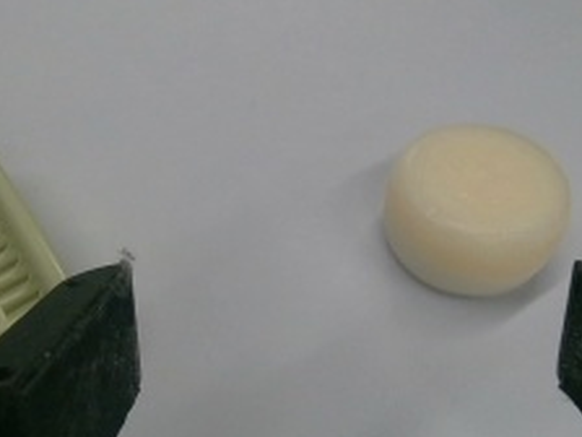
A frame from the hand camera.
<question>How wide does the hand have to open to take the round cream-coloured soap at (476, 209)? Answer in centimeters.</question>
<answer>6.2</answer>
<question>Report the depth value at the round cream-coloured soap at (476, 209). Answer in centimeters.</question>
<answer>19.4</answer>
